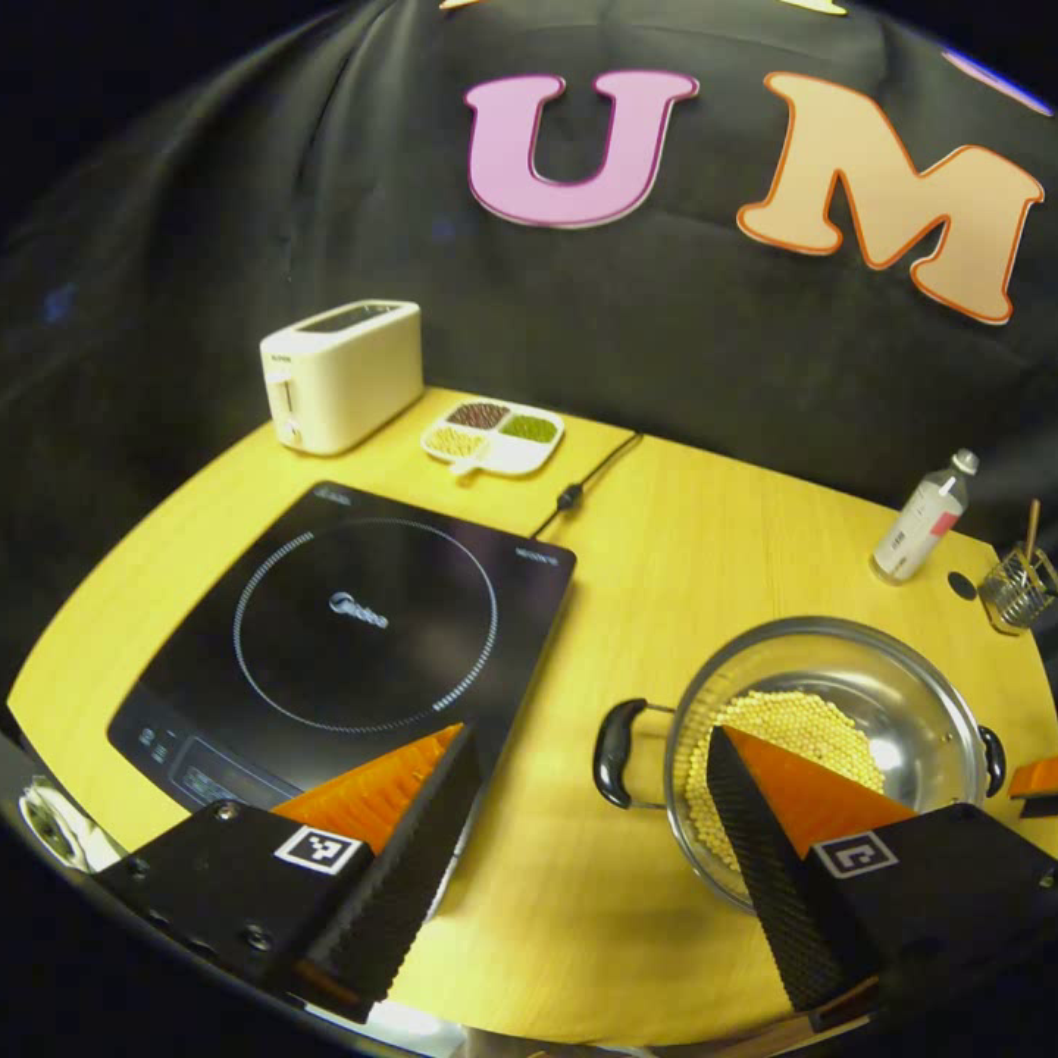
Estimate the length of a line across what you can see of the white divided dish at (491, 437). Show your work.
Real size: about 17.6 cm
Edges: (422, 437), (562, 437)
Size in the image = 562 - 422 = 140 px
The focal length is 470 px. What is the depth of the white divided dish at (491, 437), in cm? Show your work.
Distance from the camera = focal length * real size / size in the image = 470 * 17.6 / 140 = 59.1 cm
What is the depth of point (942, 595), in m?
0.457
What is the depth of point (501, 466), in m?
0.517
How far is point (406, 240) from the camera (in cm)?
50.6
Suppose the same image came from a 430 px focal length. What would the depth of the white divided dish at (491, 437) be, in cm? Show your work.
Distance from the camera = focal length * real size / size in the image = 430 * 17.6 / 140 = 54.1 cm
